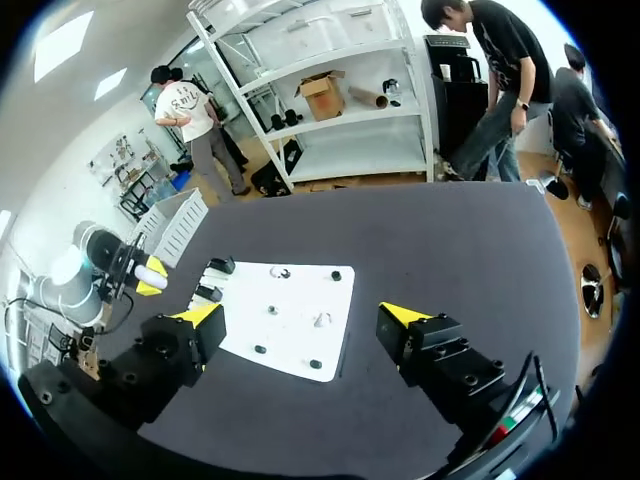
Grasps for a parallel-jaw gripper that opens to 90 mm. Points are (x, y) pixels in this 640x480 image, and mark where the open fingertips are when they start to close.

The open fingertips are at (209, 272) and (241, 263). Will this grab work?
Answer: Yes

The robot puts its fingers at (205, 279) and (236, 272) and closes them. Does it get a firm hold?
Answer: No

